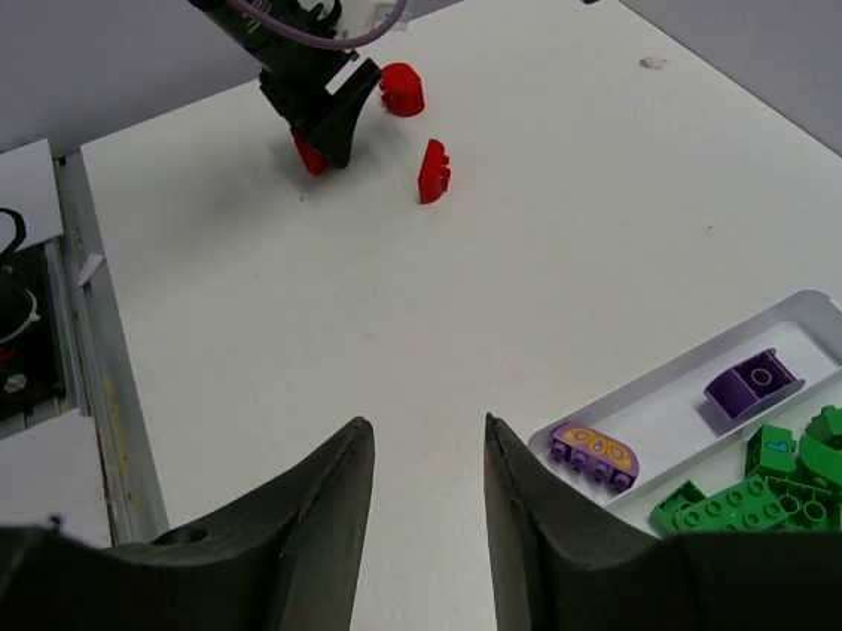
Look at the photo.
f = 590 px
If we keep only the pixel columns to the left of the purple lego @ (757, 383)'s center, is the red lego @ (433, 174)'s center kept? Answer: Yes
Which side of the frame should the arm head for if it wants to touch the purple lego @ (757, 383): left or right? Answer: Right
